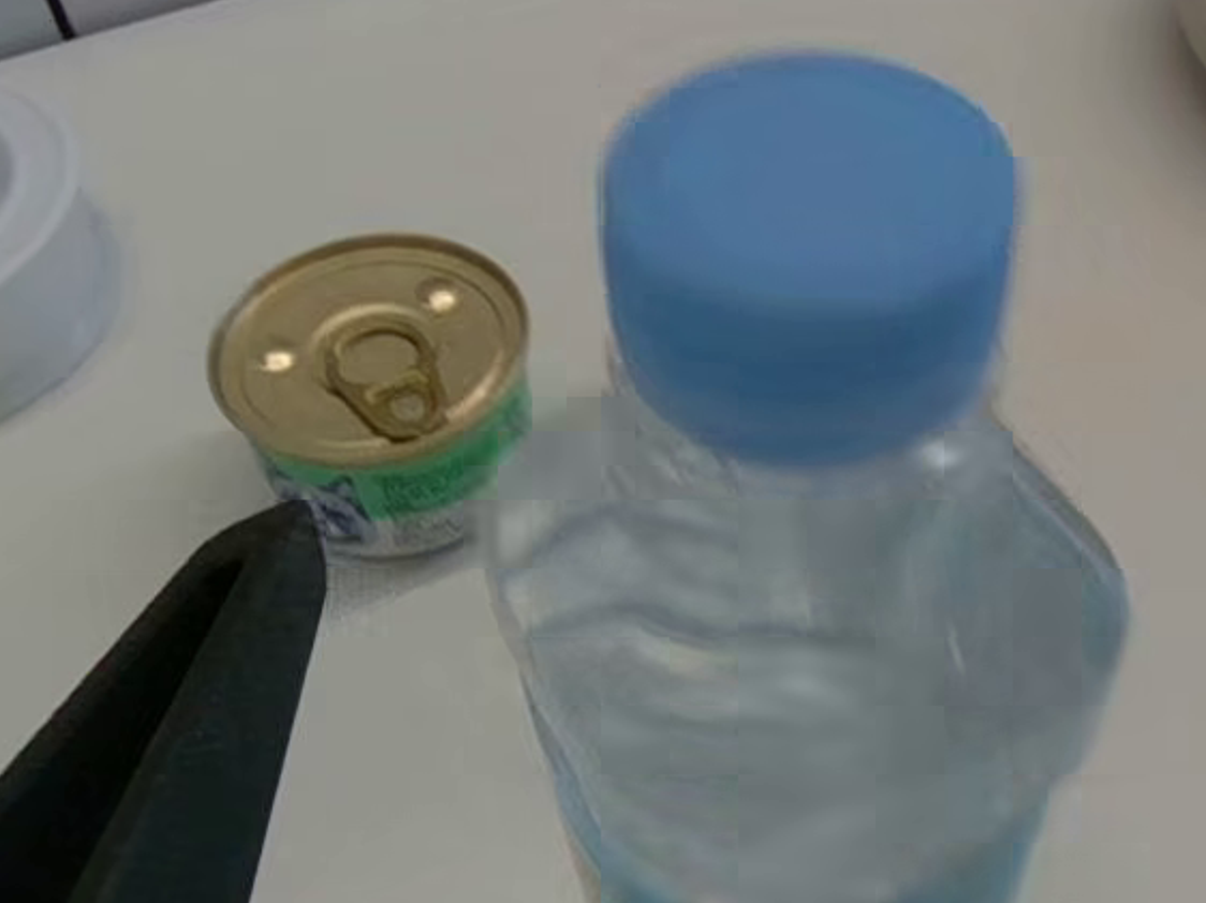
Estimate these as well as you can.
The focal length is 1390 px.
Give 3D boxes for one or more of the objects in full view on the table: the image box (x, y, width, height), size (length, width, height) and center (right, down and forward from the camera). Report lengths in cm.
small tin can: [208, 234, 322, 324], [6.8, 6.4, 3.5], [-4.8, -0.9, 31.8] cm

